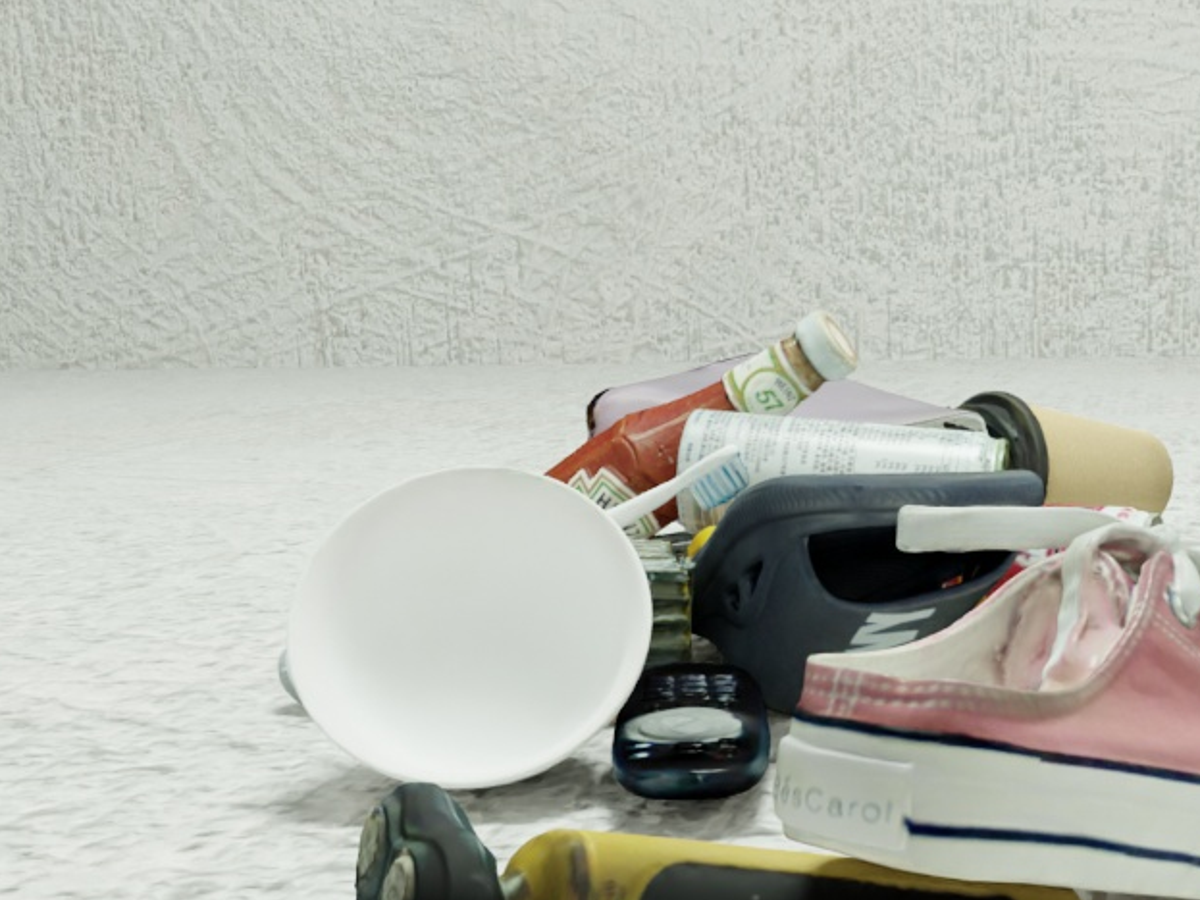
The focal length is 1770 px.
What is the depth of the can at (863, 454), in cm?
80.4
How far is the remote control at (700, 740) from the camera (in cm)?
60.0
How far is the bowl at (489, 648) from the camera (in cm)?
60.7
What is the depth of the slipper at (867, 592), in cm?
70.3
